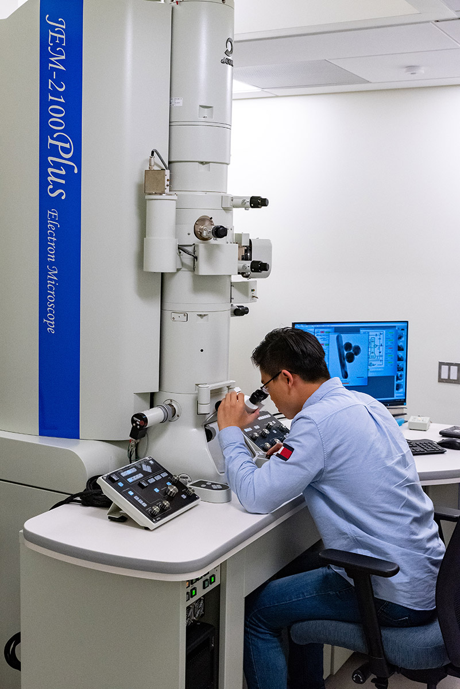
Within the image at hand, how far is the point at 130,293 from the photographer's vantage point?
204 cm

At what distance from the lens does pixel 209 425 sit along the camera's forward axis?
2205mm

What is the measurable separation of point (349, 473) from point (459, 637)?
1.48 ft

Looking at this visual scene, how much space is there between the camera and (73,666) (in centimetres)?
175

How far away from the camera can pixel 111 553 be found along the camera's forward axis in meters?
1.59

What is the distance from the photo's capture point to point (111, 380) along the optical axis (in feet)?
6.75

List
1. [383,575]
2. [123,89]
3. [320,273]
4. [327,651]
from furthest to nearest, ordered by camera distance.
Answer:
[320,273] → [327,651] → [123,89] → [383,575]

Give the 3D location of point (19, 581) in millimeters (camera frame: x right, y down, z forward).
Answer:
(-648, 730, 2131)

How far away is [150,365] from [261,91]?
256cm

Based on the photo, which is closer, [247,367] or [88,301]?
[88,301]

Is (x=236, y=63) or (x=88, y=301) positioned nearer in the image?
(x=88, y=301)

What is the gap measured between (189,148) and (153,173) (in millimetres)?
168

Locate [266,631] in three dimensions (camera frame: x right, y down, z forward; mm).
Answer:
(102, 810, 1959)

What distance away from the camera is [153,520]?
1.73 metres

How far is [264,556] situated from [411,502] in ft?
1.53

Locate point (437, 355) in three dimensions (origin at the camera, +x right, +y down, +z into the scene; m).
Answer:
(1.15, 0.06, 3.85)

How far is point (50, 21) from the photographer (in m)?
2.01

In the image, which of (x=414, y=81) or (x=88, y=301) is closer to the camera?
(x=88, y=301)

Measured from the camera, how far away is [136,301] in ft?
6.73

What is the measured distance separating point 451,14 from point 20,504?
229cm

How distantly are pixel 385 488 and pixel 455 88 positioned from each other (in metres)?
2.72

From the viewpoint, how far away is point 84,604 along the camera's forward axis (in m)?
1.72

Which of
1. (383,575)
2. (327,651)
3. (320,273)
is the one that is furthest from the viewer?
(320,273)
